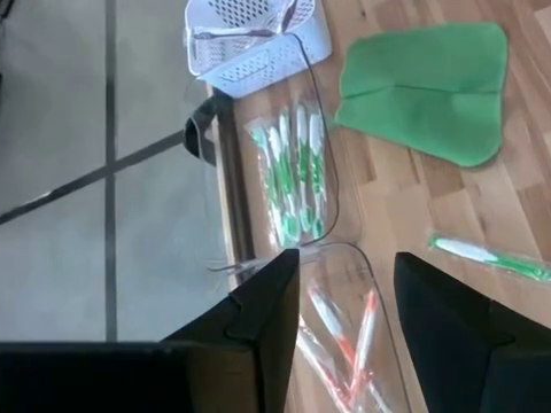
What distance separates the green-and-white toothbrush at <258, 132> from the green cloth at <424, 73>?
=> It's about 230 mm.
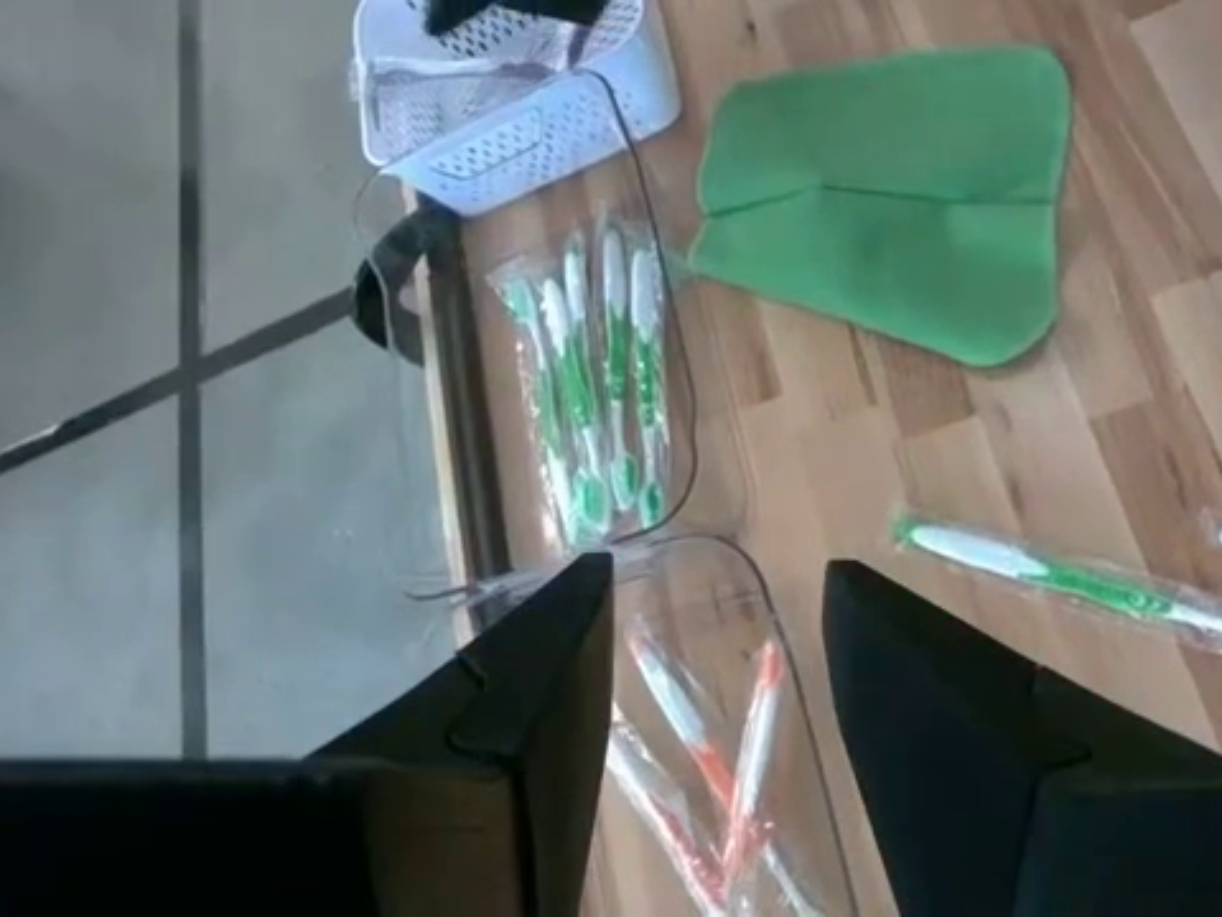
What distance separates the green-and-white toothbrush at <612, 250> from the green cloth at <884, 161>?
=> It's about 163 mm.
